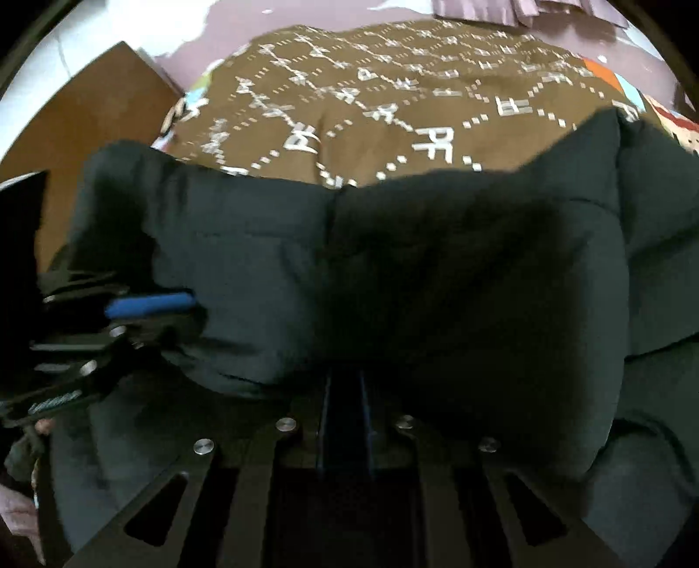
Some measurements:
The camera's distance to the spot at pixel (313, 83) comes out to 25.4 centimetres.
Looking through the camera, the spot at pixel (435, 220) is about 9.1 centimetres away.
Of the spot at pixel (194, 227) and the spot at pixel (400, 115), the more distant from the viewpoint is the spot at pixel (400, 115).
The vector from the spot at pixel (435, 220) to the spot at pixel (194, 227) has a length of 12.2 centimetres.
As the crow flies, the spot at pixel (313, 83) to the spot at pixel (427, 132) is 22.8 centimetres.
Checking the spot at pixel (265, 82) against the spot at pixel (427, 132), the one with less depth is the spot at pixel (427, 132).
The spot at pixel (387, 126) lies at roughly 15.3 centimetres from the camera.
